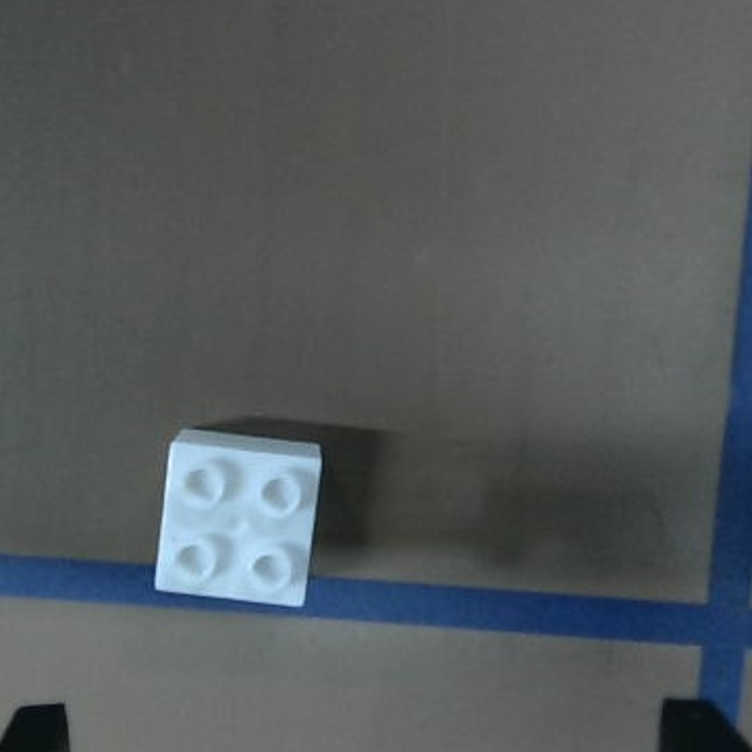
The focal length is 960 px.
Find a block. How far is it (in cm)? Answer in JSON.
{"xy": [239, 493], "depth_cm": 20.1}
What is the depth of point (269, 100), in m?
0.210
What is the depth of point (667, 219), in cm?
21.0
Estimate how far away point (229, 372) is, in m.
0.217
